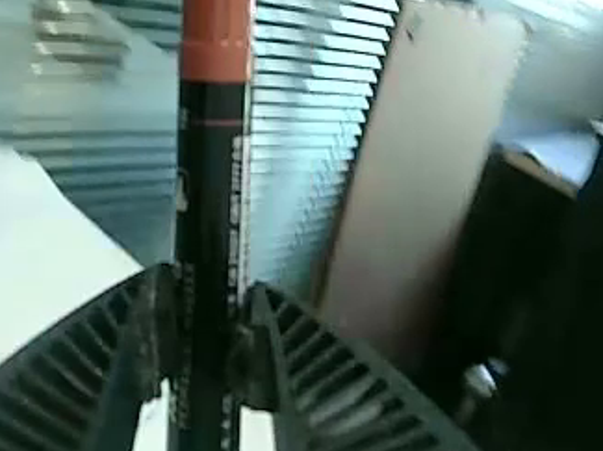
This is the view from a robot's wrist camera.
Work out how far the surface at (271, 108) is from the camera's viewpoint. Write numbers in words.
Three feet.
What is the depth value of the surface at (577, 17)? Write numbers in words.
Five feet.
Tell me the distance from the camera to the surface at (449, 399). Write numbers in words.
Six feet.
depth check: the surface at (38, 36) vs the surface at (546, 17), which is farther
The surface at (546, 17).
What's the depth to the surface at (494, 8)? Write numbers in words.
Four feet.
What's the as-the-crow-flies distance from the surface at (577, 17) to the surface at (38, 36)? Write numbers in words.
Three feet.
